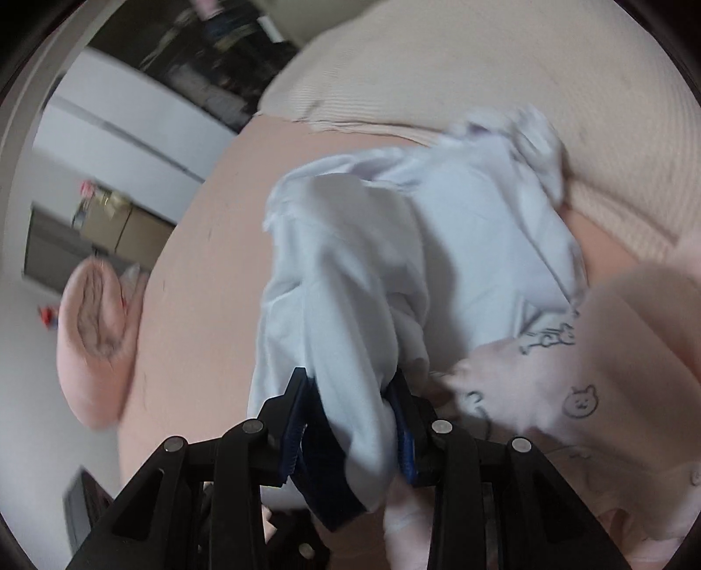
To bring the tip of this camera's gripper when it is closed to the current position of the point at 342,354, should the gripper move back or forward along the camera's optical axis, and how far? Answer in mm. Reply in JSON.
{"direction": "back", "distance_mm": 39}

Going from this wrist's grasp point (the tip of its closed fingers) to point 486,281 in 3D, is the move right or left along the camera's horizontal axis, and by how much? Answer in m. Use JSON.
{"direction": "right", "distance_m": 0.066}

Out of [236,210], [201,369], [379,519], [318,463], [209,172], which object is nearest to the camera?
[318,463]

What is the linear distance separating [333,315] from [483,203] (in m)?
0.095

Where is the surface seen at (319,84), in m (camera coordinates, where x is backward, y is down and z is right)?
(-0.390, -0.422, -0.060)

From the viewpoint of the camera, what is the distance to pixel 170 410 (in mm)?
413

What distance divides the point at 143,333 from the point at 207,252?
63.7 centimetres

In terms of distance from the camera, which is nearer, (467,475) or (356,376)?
(467,475)

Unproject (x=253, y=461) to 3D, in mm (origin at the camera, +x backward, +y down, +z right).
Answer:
(-62, 42, -26)

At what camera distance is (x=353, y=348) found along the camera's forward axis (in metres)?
0.091

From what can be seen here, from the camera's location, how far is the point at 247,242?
387 mm

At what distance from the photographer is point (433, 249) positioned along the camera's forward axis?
5.54 inches

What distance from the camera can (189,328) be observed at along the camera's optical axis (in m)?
0.451

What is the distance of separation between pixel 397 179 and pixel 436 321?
0.346 feet

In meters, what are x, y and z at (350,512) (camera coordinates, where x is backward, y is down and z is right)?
(-0.086, 0.082, 0.000)

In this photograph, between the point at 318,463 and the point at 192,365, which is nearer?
the point at 318,463

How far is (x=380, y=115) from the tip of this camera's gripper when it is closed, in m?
0.276

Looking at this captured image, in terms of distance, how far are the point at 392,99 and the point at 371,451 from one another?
0.310m

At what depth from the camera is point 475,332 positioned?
4.90 inches

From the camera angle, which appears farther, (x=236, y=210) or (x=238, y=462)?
(x=236, y=210)

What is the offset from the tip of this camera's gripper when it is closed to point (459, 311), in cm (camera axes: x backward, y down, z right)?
(-0.2, -3.4, 5.4)

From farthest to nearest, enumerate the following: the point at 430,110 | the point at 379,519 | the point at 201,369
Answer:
the point at 201,369 > the point at 430,110 > the point at 379,519

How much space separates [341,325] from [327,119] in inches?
15.58

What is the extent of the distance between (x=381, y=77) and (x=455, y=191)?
9.69 inches

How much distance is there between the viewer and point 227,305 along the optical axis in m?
0.359

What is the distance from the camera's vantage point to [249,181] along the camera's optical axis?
51.2cm

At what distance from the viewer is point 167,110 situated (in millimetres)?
1202
